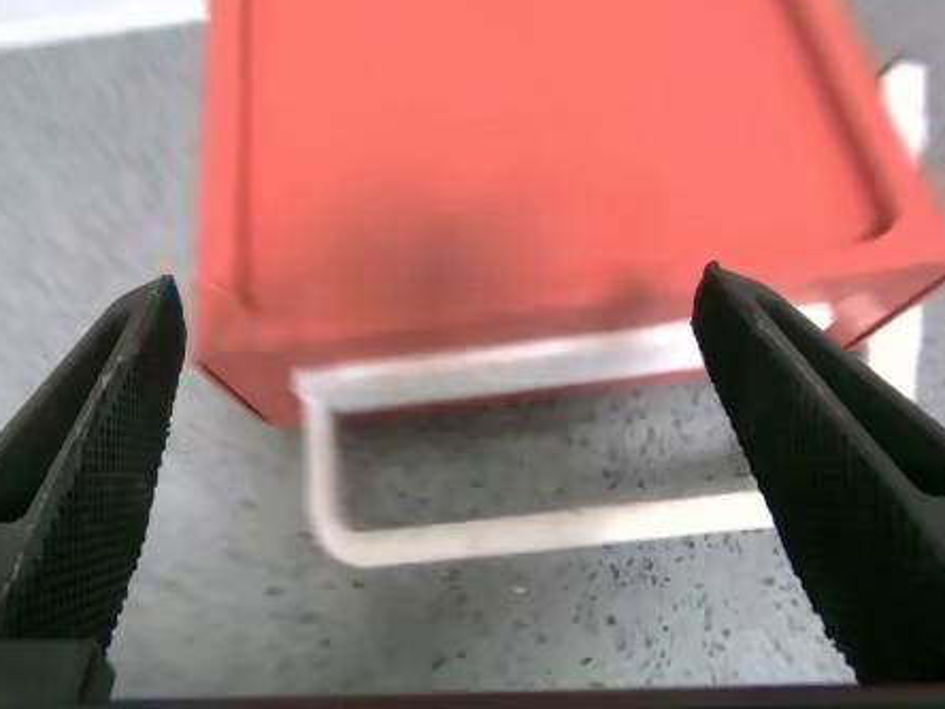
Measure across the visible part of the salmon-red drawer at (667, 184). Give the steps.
True span ≈ 19.9 cm
Edges: (201, 184), (929, 184)
Span in pixels = 929 - 201 = 728 px
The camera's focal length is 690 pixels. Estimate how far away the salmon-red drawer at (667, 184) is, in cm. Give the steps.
Distance from the camera = focal length × true span / span in pixels = 690 × 19.9 / 728 = 18.9 cm
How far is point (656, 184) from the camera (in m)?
0.191
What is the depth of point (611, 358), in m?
0.199
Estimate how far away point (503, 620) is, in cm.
21.8
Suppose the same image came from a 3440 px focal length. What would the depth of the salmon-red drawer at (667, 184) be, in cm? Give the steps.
Distance from the camera = focal length × true span / span in pixels = 3440 × 19.9 / 728 = 94.0 cm
